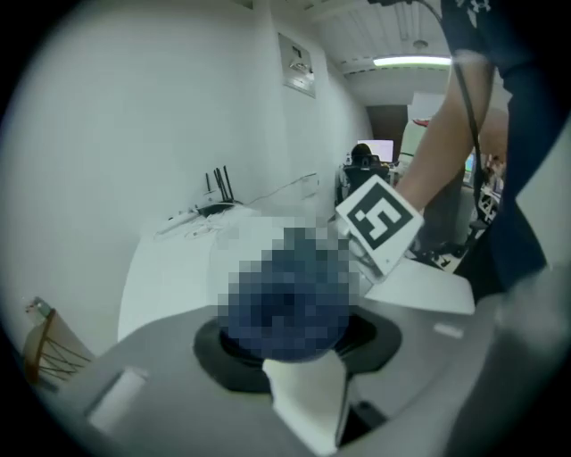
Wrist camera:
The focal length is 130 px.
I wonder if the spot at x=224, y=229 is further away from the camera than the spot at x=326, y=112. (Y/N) N
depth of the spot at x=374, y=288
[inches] approx. 8.4 inches
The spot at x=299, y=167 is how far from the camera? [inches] approx. 43.3 inches
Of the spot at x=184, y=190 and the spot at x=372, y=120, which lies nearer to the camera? the spot at x=184, y=190
